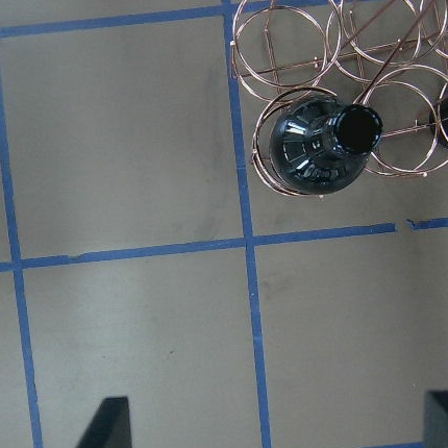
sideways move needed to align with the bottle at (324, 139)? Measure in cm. right by 3.6
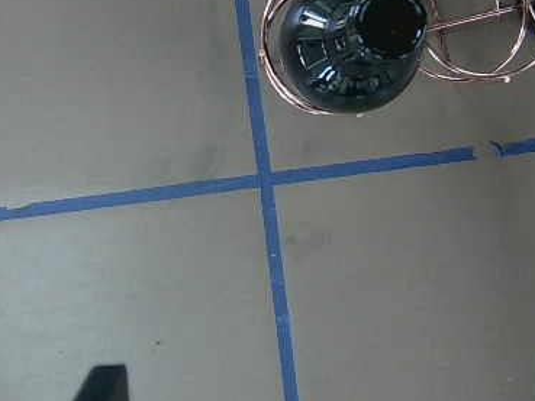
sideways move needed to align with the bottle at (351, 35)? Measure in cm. right by 1.4
